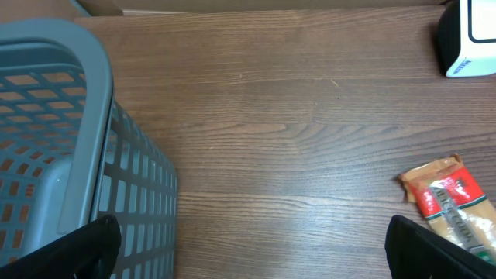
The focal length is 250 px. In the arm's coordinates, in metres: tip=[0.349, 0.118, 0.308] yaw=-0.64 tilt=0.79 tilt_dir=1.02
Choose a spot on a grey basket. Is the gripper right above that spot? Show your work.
Grey basket: at (85, 169)
Spot straight below the gripper: (264, 228)
Error right in the picture ≈ -0.101 m
Error up in the picture ≈ 0.032 m
Picture right, in the arm's axes = (cos(yaw), sin(yaw)) = (cos(-0.64), sin(-0.64)) = (0.802, -0.597)
Picture up, in the arm's axes = (-sin(yaw), cos(yaw)) = (0.597, 0.802)
Move = error right * picture right + error up * picture up = -0.101 * (0.802, -0.597) + 0.032 * (0.597, 0.802) = (-0.062, 0.086) m
Goal = tip + move = (0.349, 0.118) + (-0.062, 0.086) = (0.287, 0.204) m
Length of the move = sqrt((-0.062)^2 + 0.086^2) = 0.106 m
Lined up (within 0.02 m)? 0.106 >= 0.02, so no
